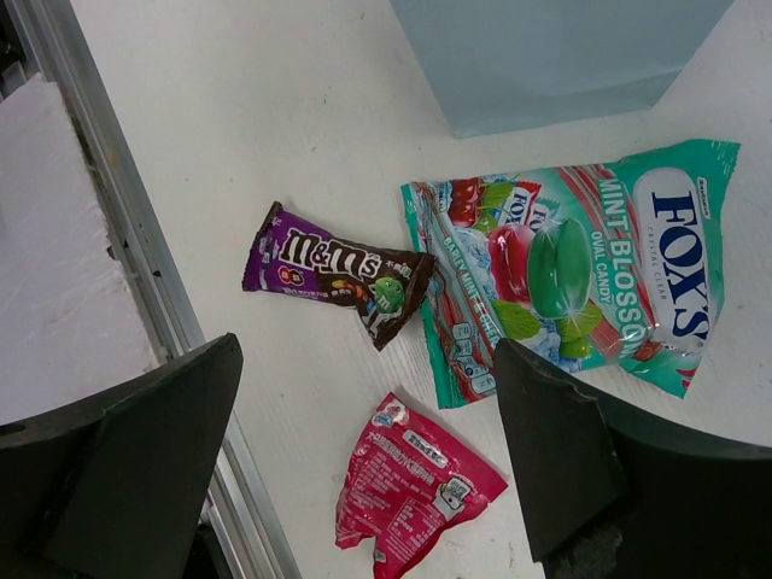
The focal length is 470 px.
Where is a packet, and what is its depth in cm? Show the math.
Pixel: (588, 264)
Opposite edges: (424, 309), (722, 262)
Span in the image = sqrt((722 - 424)**2 + (309 - 262)**2) = 302 px
Actual span ~ 15.5 cm
Depth = focal length * actual span / span in the image = 470 * 15.5 / 302 = 24.1 cm
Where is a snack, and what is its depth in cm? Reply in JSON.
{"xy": [298, 259], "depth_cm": 28.9}
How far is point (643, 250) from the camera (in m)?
0.228
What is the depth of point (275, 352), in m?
0.327
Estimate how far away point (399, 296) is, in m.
0.266
